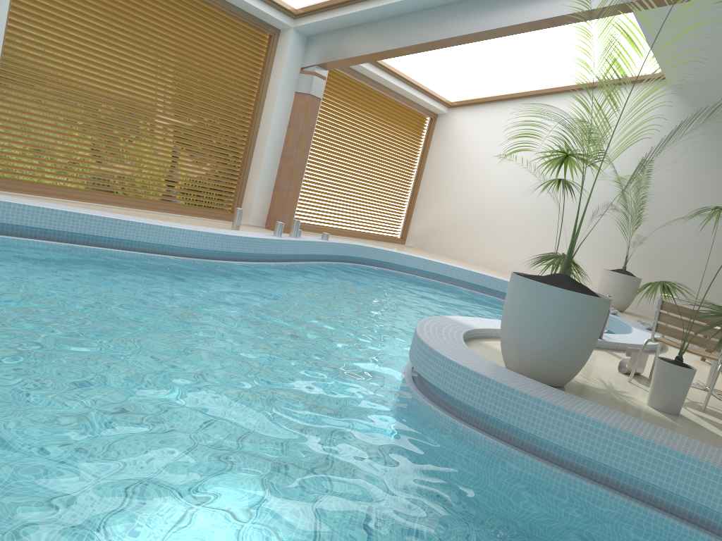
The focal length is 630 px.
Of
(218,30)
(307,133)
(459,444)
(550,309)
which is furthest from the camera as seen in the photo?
(307,133)

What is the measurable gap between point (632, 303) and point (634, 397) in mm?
7924

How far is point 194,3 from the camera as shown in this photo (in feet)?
27.6

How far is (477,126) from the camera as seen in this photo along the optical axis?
13.4 m

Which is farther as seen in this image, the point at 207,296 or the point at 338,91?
the point at 338,91

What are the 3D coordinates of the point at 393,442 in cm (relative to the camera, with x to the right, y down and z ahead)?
(16, 87, 316)

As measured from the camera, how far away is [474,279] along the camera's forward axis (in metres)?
10.7

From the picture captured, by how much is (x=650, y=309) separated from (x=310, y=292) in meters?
7.49

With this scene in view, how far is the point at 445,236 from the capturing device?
45.1ft

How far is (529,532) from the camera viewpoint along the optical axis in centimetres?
256

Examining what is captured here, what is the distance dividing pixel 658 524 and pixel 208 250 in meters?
5.56

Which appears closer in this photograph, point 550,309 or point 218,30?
point 550,309

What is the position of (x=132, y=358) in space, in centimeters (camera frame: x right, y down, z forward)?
(-125, 48, 344)

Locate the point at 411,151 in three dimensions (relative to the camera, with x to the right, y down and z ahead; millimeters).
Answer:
(1123, -2661, 13923)

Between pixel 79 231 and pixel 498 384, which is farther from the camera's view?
pixel 79 231

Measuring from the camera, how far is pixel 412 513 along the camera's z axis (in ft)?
8.11

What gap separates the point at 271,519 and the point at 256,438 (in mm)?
651

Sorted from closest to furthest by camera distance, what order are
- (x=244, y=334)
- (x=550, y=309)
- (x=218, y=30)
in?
1. (x=550, y=309)
2. (x=244, y=334)
3. (x=218, y=30)

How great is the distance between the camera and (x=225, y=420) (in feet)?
9.57

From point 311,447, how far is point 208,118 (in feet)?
23.9

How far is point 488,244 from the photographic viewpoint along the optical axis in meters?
13.2

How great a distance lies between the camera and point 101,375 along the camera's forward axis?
10.1 feet

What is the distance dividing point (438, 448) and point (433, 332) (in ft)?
4.42
